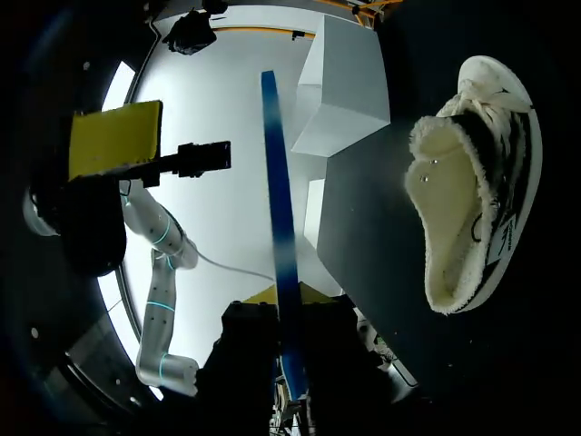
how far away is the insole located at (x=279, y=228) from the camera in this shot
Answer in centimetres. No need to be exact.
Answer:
roughly 8 centimetres
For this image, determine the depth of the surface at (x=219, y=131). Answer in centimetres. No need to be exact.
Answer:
roughly 136 centimetres
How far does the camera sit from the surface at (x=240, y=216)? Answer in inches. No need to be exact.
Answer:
roughly 58 inches
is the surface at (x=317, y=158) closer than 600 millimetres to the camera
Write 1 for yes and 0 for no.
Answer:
0
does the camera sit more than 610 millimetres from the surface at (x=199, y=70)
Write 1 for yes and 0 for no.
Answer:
1
